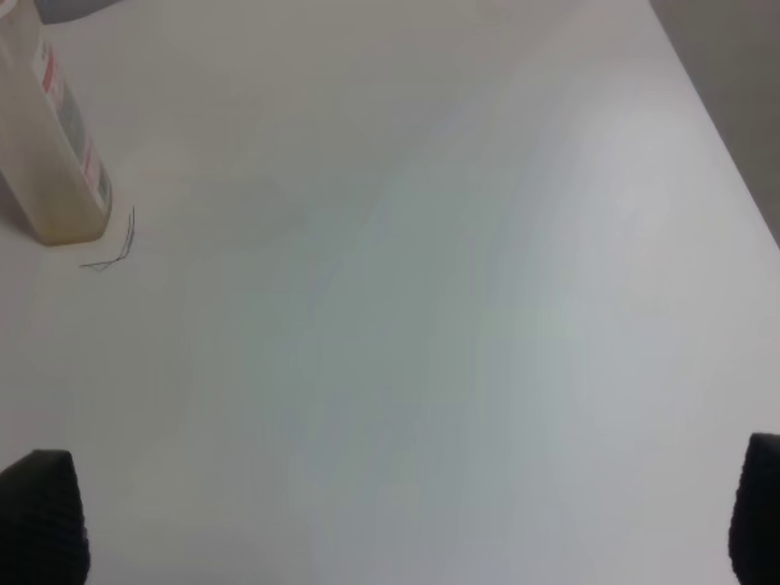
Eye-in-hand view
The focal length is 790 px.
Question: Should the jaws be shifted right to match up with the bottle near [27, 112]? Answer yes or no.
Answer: no

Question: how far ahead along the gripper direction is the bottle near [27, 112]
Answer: approx. 311 millimetres

